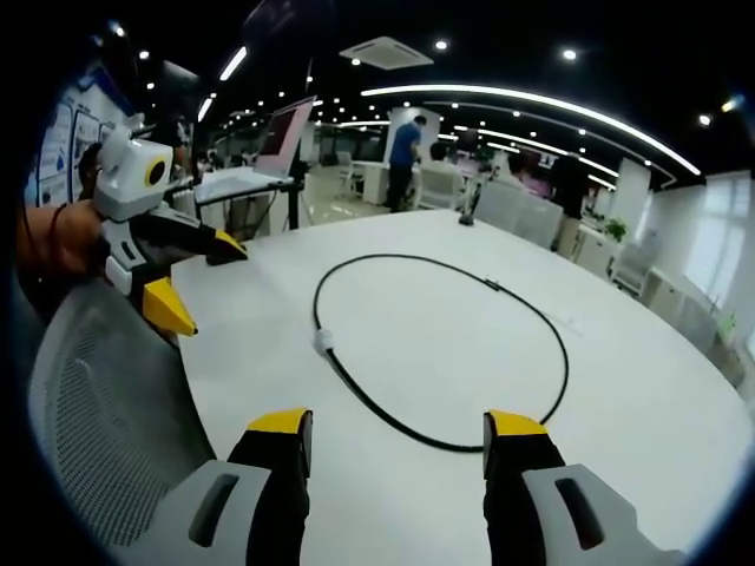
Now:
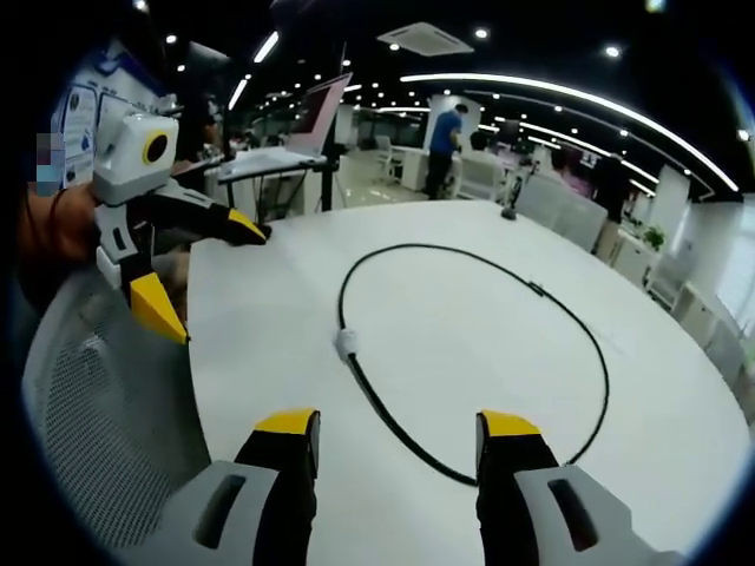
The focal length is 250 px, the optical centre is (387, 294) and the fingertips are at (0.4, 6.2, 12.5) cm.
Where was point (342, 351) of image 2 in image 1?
[320, 348]
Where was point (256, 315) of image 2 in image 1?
[241, 325]
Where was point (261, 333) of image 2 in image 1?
[247, 340]
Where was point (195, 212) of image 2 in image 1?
[186, 232]
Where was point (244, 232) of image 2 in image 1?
[230, 250]
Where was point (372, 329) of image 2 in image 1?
[348, 332]
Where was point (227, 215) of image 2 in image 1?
[214, 234]
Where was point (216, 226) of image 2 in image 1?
[204, 245]
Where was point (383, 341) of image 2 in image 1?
[360, 343]
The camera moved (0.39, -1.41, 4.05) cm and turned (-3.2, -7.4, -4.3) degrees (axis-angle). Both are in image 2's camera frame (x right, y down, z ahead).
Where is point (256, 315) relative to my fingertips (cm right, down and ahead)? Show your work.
Same point in image 1: (241, 325)
Lens distortion: too large to triangulate
Depth ~ 29.8 cm
Right of the camera ~ -17.4 cm
Down from the camera ~ 2.8 cm
From the fingertips = (right, down, depth) - fingertips = (-17.4, 2.8, 29.8) - (0.4, 6.2, 12.5) = (-17.8, -3.4, 17.3) cm
Between the fingers? no
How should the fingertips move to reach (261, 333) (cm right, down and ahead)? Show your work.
Same point in image 1: (247, 340)
Lens distortion: too large to triangulate
Depth ~ 27.7 cm
Right of the camera ~ -15.6 cm
Down from the camera ~ 4.8 cm
From the fingertips = (right, down, depth) - fingertips = (-15.6, 4.8, 27.7) - (0.4, 6.2, 12.5) = (-16.0, -1.4, 15.2) cm
Between the fingers? no
